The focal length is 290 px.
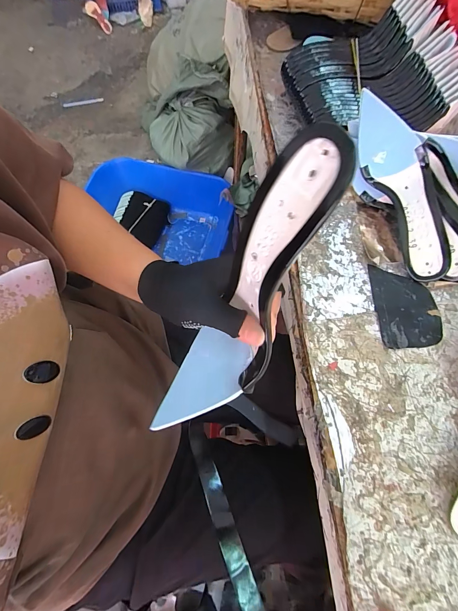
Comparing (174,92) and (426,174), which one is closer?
(426,174)

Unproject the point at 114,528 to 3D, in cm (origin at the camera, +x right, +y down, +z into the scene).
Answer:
(-12.9, 25.1, 32.9)

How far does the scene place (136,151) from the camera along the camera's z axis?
1.46m

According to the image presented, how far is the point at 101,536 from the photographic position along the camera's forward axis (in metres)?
0.32

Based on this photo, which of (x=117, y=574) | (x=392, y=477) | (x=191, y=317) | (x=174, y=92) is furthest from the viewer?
(x=174, y=92)

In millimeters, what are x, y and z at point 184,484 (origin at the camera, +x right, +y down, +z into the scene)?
(-59, 237, 387)

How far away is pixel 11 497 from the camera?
0.615 ft

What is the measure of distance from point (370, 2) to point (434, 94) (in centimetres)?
23.3

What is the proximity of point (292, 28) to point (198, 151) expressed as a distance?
1.733 ft

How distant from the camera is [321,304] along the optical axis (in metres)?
0.38

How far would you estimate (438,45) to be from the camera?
1.375ft

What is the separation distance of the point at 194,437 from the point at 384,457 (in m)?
0.25

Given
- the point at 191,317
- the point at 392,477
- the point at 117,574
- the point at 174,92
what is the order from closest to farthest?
the point at 191,317
the point at 392,477
the point at 117,574
the point at 174,92

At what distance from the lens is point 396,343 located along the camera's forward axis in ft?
1.18

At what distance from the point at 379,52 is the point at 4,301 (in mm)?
589

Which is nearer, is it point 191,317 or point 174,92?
point 191,317

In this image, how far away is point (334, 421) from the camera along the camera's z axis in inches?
12.97

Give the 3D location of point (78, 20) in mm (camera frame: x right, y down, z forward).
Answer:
(-974, -1846, 1896)

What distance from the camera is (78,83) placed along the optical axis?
1711 millimetres

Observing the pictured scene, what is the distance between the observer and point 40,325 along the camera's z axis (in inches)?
8.34

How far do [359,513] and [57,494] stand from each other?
11.50 inches

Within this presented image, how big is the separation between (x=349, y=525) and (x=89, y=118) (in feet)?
6.69

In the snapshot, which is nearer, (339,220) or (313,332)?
(313,332)
